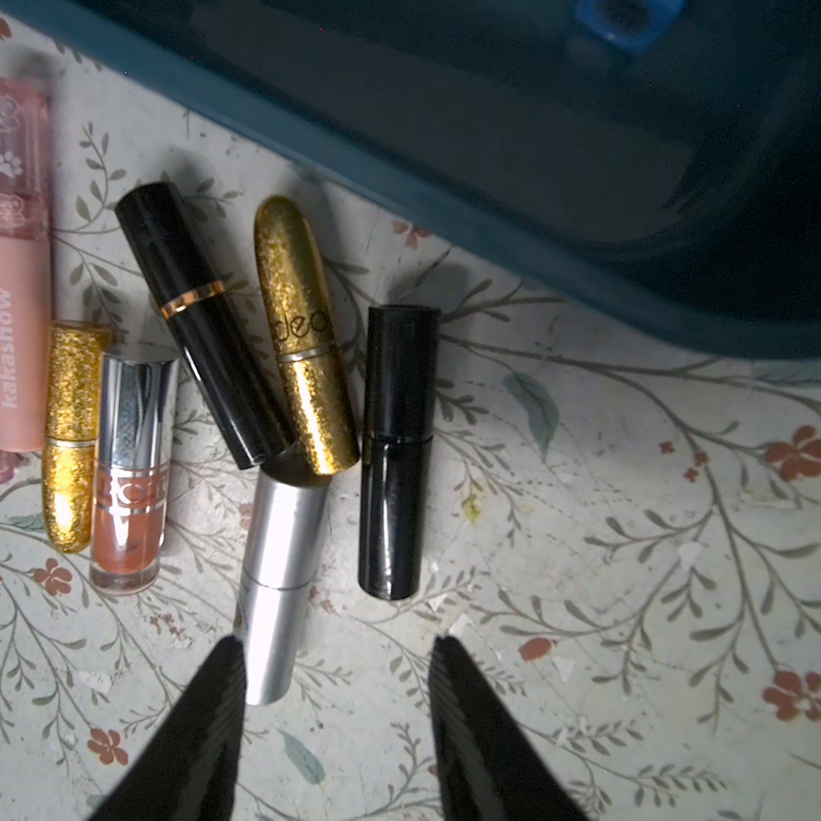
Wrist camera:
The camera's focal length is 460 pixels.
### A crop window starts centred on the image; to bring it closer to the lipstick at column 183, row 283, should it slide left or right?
Left.

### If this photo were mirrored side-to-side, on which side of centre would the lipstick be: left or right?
Right.

